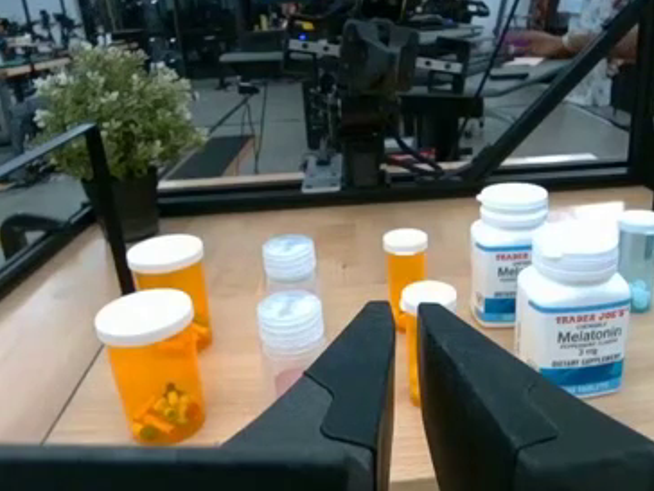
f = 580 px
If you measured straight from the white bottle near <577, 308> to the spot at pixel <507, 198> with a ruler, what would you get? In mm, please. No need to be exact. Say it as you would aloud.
ninety-one millimetres
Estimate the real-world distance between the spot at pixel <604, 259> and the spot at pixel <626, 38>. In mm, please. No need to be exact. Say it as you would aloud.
six hundred twenty millimetres
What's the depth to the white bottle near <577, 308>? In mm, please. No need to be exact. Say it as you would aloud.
two hundred seventy millimetres
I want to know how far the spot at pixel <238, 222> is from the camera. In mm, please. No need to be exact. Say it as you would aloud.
seven hundred thirty-five millimetres
